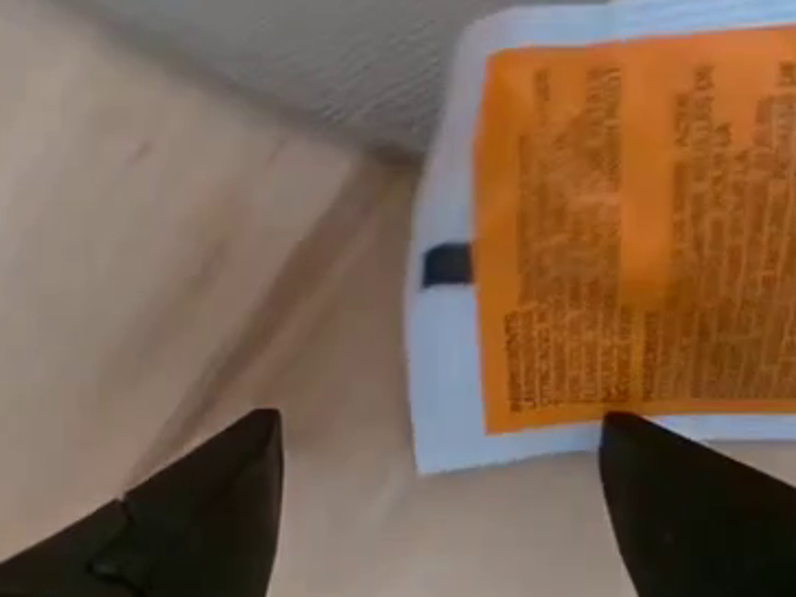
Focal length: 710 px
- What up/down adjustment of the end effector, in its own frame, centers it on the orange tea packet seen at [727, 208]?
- Up: 3.8cm
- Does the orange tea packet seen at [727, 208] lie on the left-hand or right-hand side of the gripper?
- Right
